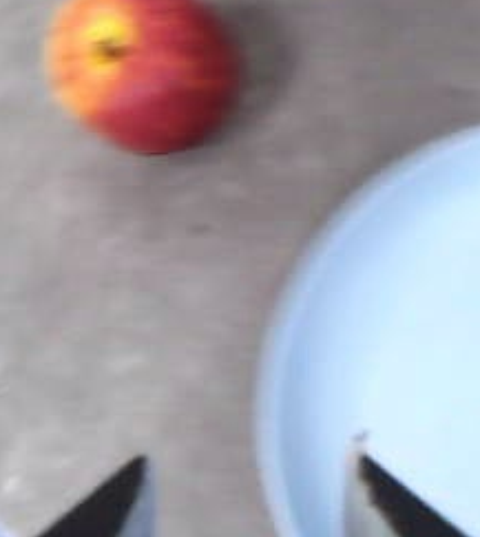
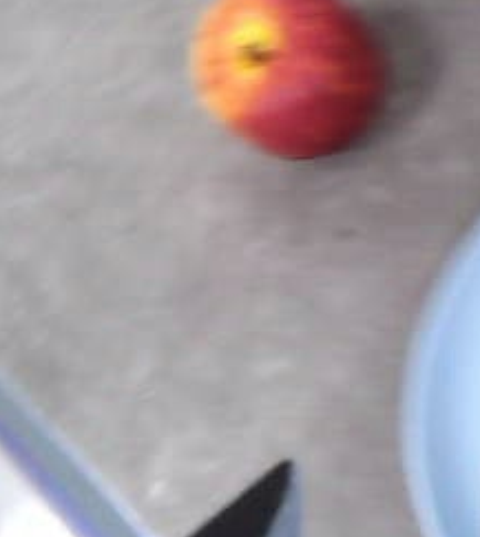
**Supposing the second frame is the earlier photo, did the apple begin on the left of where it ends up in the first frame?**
no

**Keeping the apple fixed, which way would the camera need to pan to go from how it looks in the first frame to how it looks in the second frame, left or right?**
left

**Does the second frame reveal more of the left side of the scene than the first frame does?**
yes

